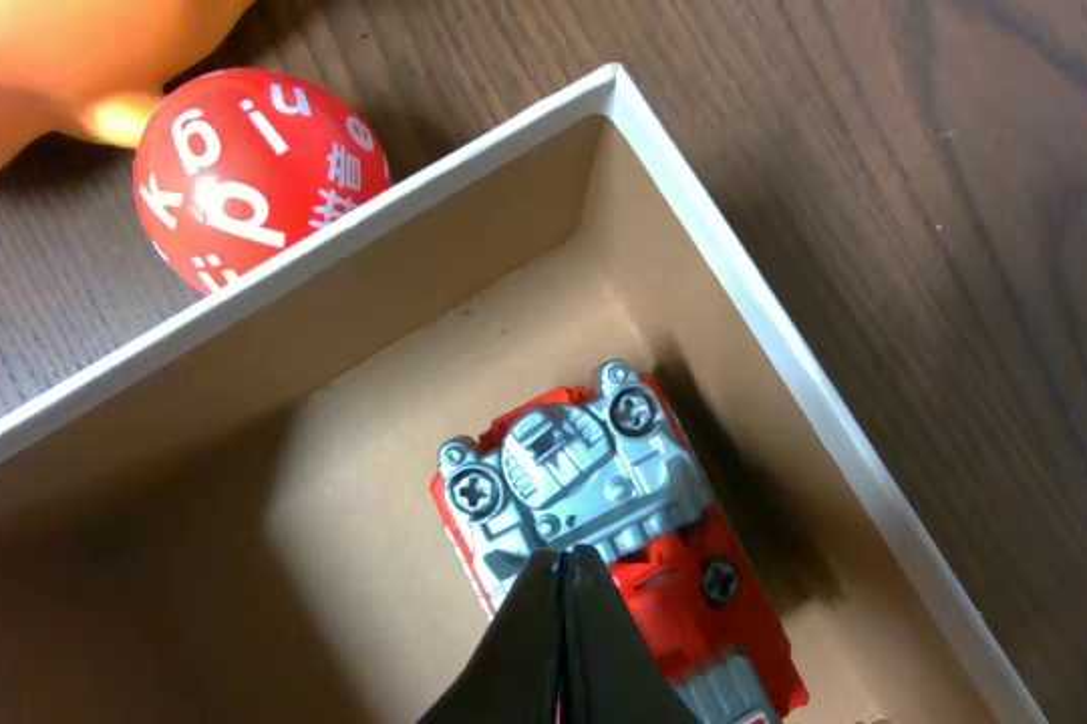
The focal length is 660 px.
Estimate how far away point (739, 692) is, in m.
0.13
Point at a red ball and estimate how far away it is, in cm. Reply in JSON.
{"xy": [258, 153], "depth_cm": 14.9}
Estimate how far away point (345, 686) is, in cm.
19.9
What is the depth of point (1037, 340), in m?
0.21
